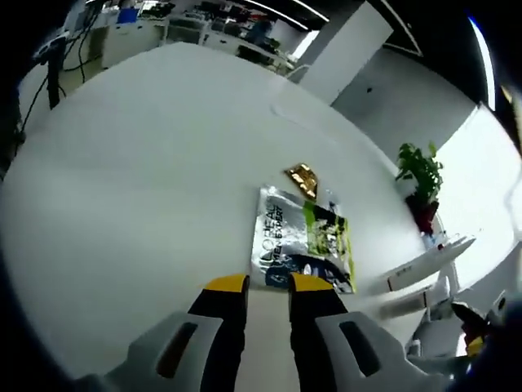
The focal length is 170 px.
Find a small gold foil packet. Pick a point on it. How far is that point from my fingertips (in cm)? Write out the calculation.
Where the fingertips would meet: pixel (261, 263), depth ≈ 12.4 cm
Small gold foil packet: pixel (302, 175), depth ≈ 27.1 cm
Ahead = object depth - fingertip depth = 27.1 - 12.4 = 14.7 cm
Right of the fingertips ≈ 6.3 cm
Down from the fingertips ≈ -8.4 cm
Total distance = √(ahead² + right² + down²) = √(14.7² + 6.3² + (-8.4)²) = 18.1 cm
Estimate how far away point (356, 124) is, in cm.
262.6
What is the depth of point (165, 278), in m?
0.104
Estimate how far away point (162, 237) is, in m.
0.120
